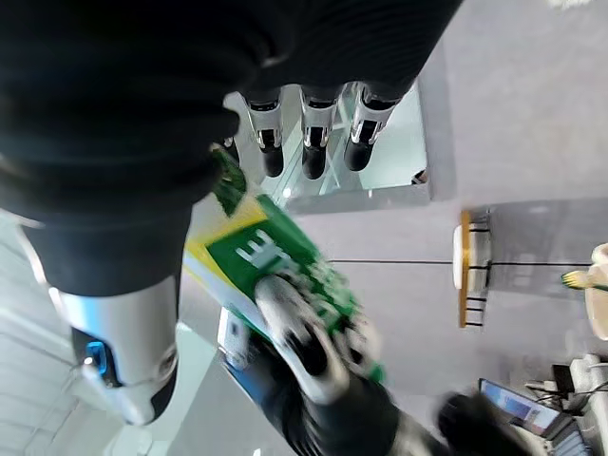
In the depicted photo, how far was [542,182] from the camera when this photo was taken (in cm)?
53.0

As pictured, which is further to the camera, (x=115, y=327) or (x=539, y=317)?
(x=539, y=317)

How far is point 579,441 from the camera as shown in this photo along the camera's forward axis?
0.757 meters

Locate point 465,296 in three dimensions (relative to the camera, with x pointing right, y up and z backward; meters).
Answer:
(0.384, -0.116, -0.651)

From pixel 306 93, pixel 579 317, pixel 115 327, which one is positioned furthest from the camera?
pixel 579 317

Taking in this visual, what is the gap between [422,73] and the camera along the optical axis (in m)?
0.471

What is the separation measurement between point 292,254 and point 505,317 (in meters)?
0.932

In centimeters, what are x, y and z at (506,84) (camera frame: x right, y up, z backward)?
(32.1, 23.4, -44.0)

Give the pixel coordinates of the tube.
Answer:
(276, 251)

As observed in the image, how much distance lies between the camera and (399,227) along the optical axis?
0.744 metres

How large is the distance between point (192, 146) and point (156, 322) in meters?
0.072

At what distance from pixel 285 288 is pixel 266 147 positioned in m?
0.092

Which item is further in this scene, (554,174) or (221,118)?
(554,174)

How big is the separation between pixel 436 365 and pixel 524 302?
557mm

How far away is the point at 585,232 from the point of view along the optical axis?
57.0 centimetres

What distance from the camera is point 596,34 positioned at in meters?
0.360

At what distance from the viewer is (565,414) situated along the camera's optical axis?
0.798 m

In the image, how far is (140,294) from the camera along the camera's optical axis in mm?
92
